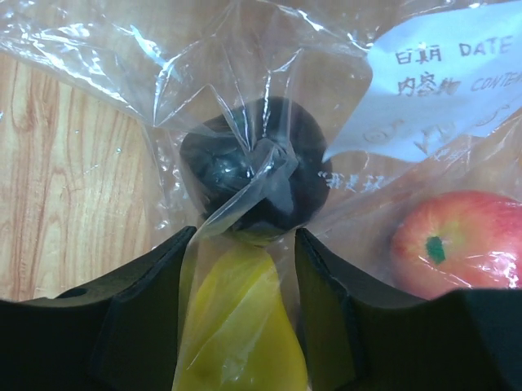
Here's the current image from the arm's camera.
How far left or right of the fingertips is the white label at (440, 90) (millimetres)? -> 57 millimetres to the right
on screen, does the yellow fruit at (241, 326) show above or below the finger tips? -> below
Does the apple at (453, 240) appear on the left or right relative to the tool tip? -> right
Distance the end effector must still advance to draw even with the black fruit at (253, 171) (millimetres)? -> 6 millimetres
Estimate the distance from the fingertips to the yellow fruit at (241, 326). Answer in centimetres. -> 4.0 centimetres
